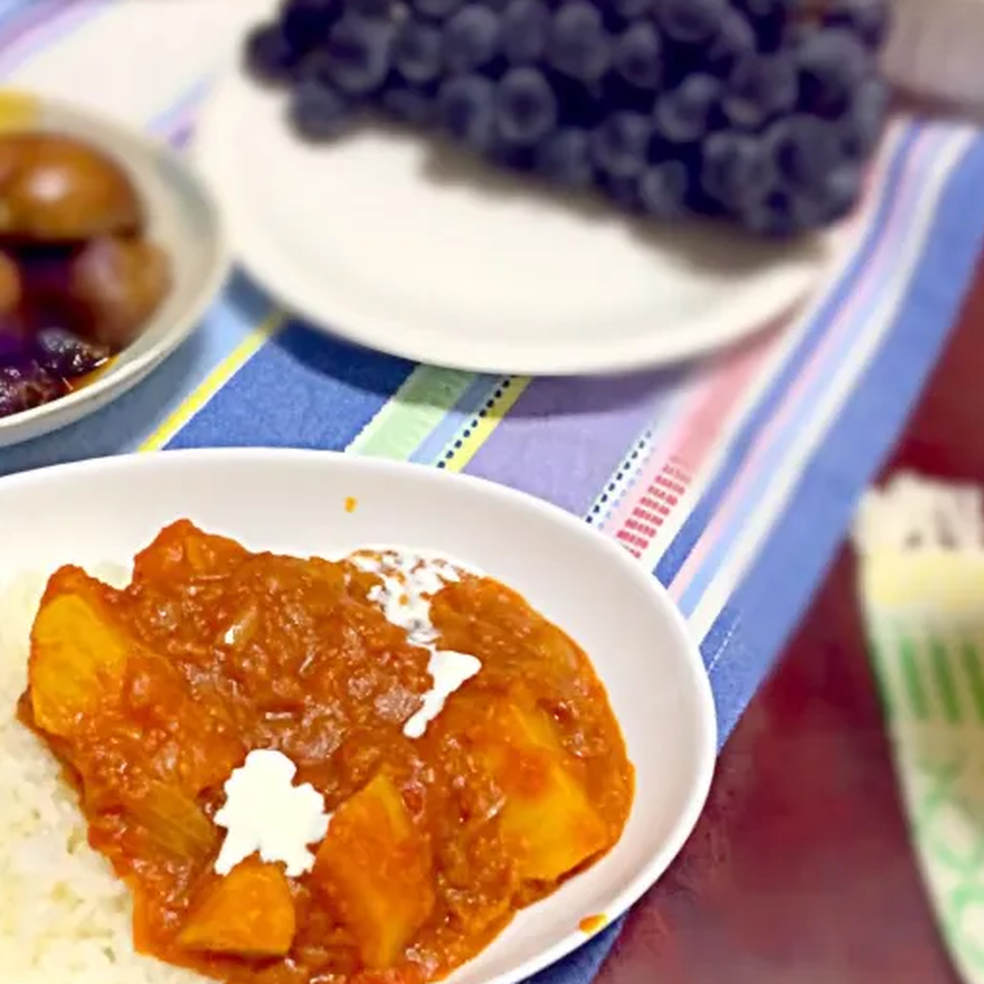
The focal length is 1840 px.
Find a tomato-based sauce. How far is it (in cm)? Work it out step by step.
Position in the image: (345, 742)
Edge pixels: (33, 684), (611, 846)
Size in pixels = sqrt((611 - 33)^2 + (846 - 684)^2) = 600 px
Actual size: about 13.8 cm
Depth = focal length * actual size / size in pixels = 1840 * 13.8 / 600 = 42.3 cm
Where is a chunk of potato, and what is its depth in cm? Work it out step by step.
Position in the image: (376, 873)
Edge pixels: (366, 784), (388, 965)
Size in pixels = sqrt((388 - 366)^2 + (965 - 784)^2) = 182 px
Actual size: about 4.0 cm
Depth = focal length * actual size / size in pixels = 1840 * 4.0 / 182 = 40.4 cm
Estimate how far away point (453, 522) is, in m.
0.467
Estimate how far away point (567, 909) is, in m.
0.412
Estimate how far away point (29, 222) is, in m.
0.505
